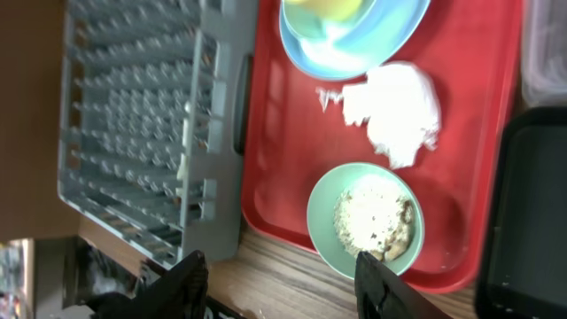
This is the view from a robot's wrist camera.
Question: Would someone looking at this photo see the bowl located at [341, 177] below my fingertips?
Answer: No.

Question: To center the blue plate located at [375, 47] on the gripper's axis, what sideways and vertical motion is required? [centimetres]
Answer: The sideways and vertical offset from the gripper's axis to the blue plate located at [375, 47] is 10.3 cm to the right and 5.1 cm up.

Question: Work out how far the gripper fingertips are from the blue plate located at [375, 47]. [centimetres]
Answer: Around 29.3 cm, I'd say.

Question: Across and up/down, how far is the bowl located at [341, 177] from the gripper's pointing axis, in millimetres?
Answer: The alignment correction needed for the bowl located at [341, 177] in the gripper's own frame is 67 mm to the right and 84 mm down.

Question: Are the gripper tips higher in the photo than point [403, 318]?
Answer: Yes.

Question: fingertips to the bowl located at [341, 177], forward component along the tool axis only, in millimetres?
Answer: Close to 216 mm.

